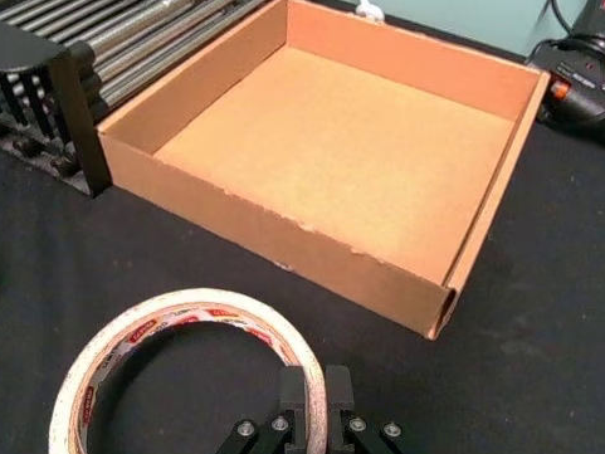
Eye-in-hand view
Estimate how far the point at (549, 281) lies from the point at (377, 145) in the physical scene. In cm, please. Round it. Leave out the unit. 13
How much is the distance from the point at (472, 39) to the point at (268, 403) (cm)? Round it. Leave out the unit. 36
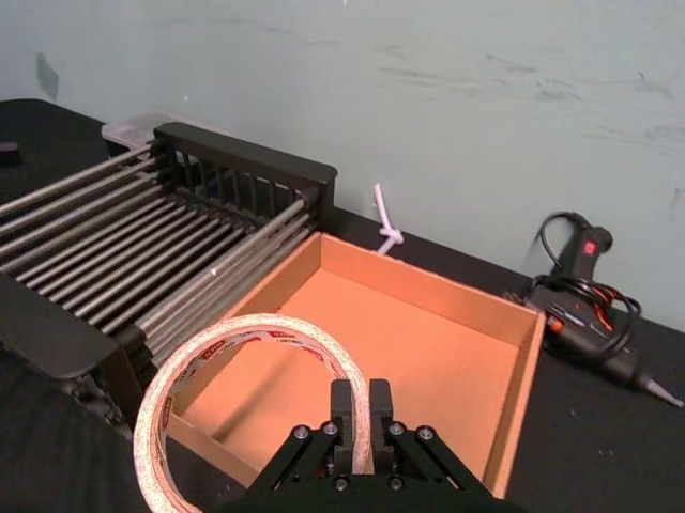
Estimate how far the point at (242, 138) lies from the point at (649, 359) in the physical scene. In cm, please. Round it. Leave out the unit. 48
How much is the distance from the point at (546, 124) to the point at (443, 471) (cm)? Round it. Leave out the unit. 30
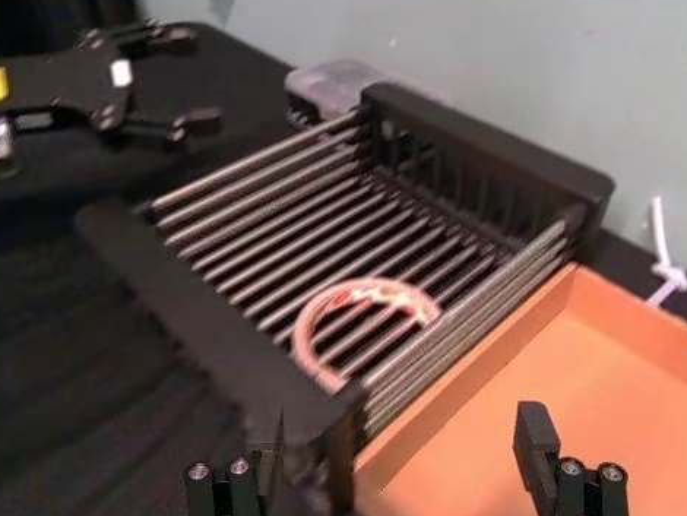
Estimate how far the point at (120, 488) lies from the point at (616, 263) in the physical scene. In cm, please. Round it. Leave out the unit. 36
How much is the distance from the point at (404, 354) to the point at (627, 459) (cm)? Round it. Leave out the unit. 14
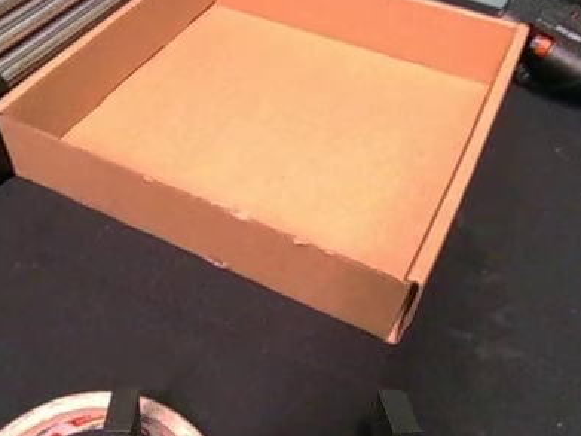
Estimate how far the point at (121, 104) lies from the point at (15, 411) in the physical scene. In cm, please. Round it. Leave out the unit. 18
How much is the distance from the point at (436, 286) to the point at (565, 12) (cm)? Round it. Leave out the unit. 19
